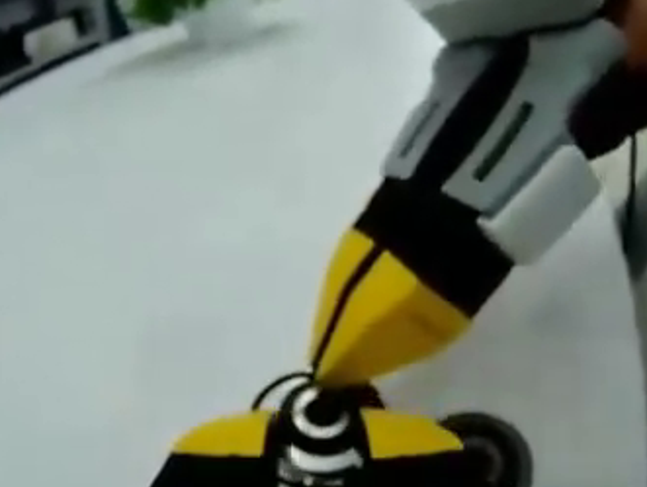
How far is the surface at (503,223) located from the held wheel seen at (323,446)? A rough figure will do. 87mm.
In the actual world, the surface at (171,212) is how far from the surface at (460,306)? A rough figure will do. 222mm.
Find the real distance, not the image one, between the surface at (626,284) and the surface at (622,319). A rough figure will do. 27mm.
The surface at (626,284): how much farther than the surface at (460,306)? A rough figure will do. 77mm.
Find the depth of the held wheel seen at (323,446). A rough figure will do. 122mm.
Between the surface at (262,427) and the surface at (171,212), which is nearer the lens? The surface at (262,427).
Taking the surface at (503,223) as the reference, how far behind it is the surface at (622,319) in depth? A rough figure will do. 74mm.
